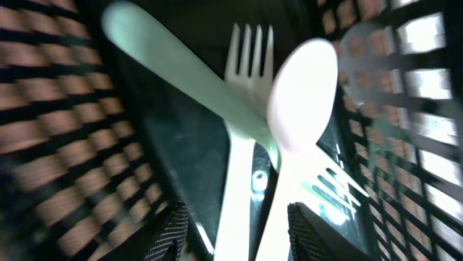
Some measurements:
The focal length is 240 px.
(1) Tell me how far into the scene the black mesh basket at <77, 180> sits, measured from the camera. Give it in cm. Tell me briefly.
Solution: Depth: 8.2 cm.
